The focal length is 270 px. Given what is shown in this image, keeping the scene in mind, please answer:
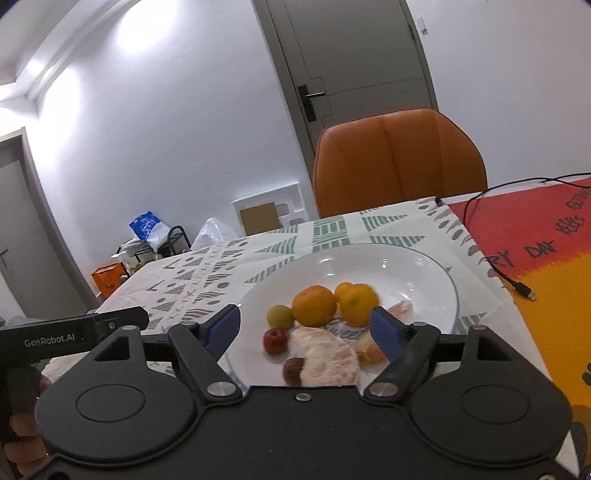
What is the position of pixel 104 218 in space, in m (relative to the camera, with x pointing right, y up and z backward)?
(-1.747, 0.222, -1.953)

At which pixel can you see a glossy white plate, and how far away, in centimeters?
(414,266), 25.5 centimeters

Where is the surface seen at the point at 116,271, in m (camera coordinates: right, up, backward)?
(-1.656, -0.246, -2.017)

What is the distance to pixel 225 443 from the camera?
0.130 feet

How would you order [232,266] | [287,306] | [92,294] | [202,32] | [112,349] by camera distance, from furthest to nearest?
[92,294] > [202,32] > [232,266] > [287,306] > [112,349]

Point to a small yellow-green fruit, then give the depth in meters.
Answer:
(280, 316), 0.262 meters

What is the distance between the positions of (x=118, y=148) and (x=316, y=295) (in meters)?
2.156

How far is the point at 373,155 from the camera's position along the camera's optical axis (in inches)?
27.34

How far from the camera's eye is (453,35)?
0.839 meters

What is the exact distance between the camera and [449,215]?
14.09 inches

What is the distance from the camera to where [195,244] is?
1695 millimetres

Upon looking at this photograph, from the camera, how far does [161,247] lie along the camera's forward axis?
1811 mm

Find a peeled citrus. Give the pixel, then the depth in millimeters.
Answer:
(325, 360), 192 millimeters

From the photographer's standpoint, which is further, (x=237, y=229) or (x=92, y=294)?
(x=92, y=294)

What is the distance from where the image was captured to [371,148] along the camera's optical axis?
69.3cm

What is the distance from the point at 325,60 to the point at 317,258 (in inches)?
59.03

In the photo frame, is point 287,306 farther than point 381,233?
No

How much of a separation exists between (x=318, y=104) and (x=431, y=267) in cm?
149.2

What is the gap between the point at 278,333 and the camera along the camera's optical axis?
243mm

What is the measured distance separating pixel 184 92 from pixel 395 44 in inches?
53.01
